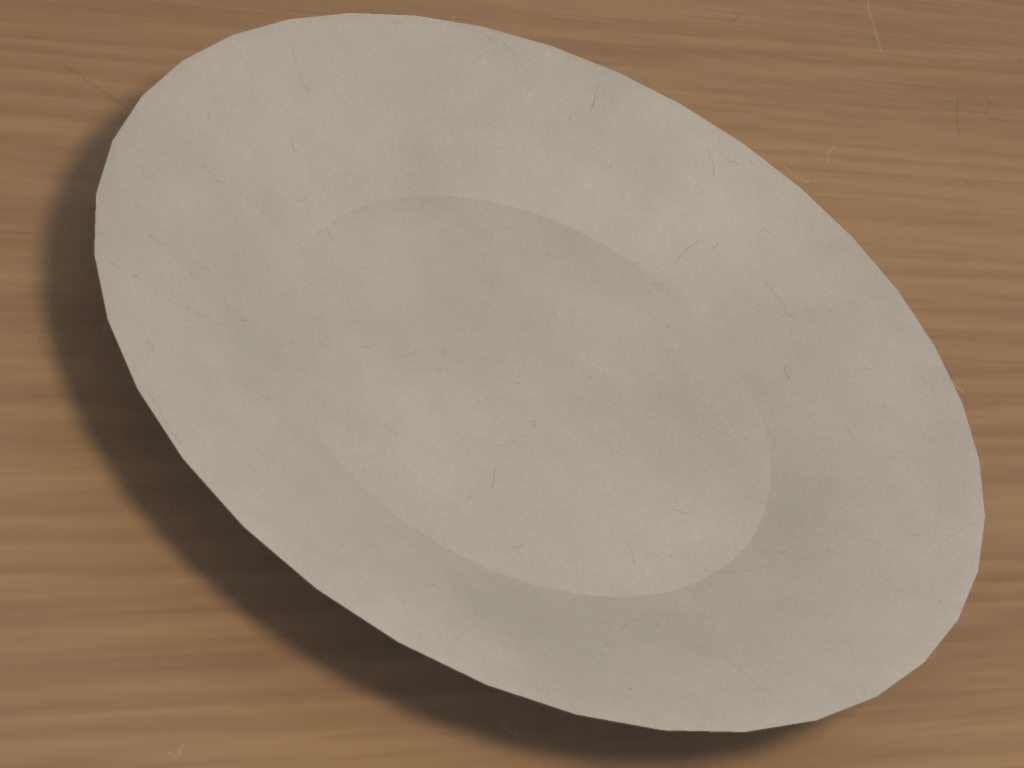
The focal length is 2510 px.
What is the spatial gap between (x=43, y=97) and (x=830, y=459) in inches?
6.77

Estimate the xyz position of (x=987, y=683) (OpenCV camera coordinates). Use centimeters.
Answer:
(9.3, 5.8, 48.8)

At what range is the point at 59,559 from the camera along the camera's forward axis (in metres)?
0.416

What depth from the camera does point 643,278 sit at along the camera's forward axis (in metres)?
0.525

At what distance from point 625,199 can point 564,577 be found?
0.358ft

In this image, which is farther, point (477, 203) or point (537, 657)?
point (477, 203)

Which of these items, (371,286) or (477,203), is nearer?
(371,286)

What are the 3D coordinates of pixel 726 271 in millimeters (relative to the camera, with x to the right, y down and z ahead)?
(45, -24, 530)

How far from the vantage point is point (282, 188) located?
1.611ft

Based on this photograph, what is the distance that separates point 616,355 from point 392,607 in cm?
10.7

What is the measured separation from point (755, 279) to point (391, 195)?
0.080 m

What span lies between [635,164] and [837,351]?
0.060 m

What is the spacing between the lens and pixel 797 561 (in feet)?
1.565

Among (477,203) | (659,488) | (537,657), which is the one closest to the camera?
(537,657)

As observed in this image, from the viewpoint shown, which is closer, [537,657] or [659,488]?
[537,657]

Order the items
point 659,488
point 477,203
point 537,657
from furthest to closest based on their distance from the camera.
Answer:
point 477,203 → point 659,488 → point 537,657

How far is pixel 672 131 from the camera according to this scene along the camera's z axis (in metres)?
0.544

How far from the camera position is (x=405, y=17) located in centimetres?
53.0

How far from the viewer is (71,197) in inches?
18.80

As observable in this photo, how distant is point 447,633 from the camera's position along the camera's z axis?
416 mm

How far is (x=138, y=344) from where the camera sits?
1.415 ft

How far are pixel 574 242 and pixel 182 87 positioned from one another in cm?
9.1

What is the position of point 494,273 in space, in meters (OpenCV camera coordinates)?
(-0.004, -0.022, 0.507)
